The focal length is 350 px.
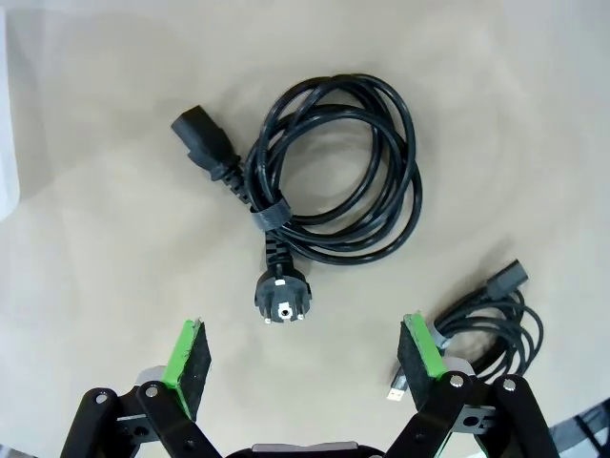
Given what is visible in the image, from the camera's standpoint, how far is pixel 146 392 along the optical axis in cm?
9.0

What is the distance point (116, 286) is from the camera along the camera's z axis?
0.751 feet

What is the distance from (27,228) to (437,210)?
12.12 inches

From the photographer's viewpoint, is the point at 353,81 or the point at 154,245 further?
the point at 154,245

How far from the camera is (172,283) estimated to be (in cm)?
23.1

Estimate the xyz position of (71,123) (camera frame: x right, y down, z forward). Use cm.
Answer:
(-15.6, -7.5, 18.6)

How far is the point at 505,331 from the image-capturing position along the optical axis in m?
0.232

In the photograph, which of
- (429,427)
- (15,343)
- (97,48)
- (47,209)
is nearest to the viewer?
(429,427)

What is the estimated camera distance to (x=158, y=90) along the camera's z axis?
186mm

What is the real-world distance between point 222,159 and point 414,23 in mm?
147

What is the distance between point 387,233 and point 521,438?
0.158m

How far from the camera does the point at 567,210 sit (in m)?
0.236

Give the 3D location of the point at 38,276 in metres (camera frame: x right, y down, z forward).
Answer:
(-0.216, 0.033, 0.221)

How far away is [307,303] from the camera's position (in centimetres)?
21.1

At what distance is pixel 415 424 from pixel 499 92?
0.220 metres

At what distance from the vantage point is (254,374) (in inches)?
10.43

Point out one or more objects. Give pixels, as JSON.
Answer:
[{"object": "coiled black power cable", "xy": [329, 182]}]

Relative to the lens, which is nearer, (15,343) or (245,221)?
(245,221)
